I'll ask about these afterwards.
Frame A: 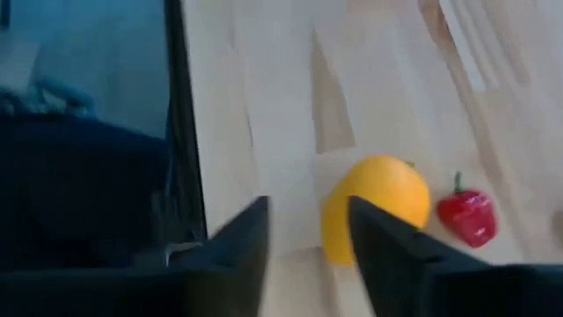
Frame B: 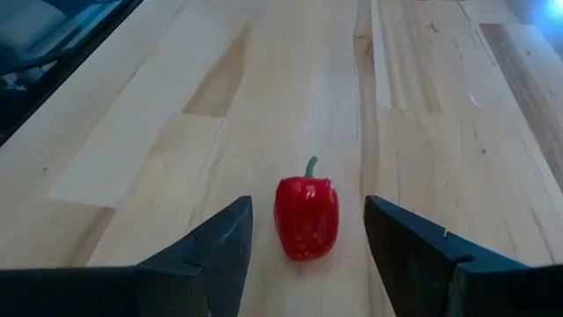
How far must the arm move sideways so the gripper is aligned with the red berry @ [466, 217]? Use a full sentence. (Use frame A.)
The side-to-side move that centers the gripper on the red berry @ [466, 217] is 4.0 inches right.
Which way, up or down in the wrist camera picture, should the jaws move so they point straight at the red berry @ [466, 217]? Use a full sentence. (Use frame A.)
In my own camera frame, to point at the red berry @ [466, 217] I have to go down.
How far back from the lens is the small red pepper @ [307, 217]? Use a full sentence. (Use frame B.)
The estimated depth of the small red pepper @ [307, 217] from the camera is 4.6 inches.
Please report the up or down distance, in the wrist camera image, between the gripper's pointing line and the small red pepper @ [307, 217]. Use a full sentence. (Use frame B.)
Seen from the wrist camera, the small red pepper @ [307, 217] sits off the gripper axis vertically, at 0.3 inches down.
